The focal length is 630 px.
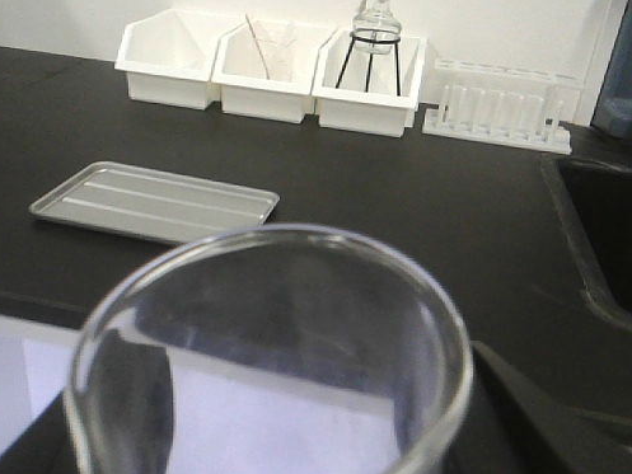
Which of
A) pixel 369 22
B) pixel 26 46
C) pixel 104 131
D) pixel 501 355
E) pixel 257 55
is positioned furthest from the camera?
pixel 26 46

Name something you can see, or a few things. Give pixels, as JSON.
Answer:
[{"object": "beaker", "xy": [268, 357]}]

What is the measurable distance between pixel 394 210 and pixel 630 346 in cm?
28.4

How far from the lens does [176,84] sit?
978 mm

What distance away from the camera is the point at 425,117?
1.044 m

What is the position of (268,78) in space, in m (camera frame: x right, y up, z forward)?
(-0.081, 0.275, 1.077)

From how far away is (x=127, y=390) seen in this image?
3.89 inches

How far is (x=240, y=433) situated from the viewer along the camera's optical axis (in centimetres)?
10.8

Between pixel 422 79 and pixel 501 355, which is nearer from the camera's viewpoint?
pixel 501 355

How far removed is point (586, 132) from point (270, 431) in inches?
42.00

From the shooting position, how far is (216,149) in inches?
33.67

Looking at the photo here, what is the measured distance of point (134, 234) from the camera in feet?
2.045

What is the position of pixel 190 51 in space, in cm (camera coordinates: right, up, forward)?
(-23.5, 34.7, 116.0)

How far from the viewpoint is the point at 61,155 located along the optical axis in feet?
2.589

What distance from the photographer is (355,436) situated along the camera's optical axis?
4.19 inches

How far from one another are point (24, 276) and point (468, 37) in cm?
82.8

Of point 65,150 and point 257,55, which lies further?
point 257,55

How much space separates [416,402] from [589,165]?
3.011ft
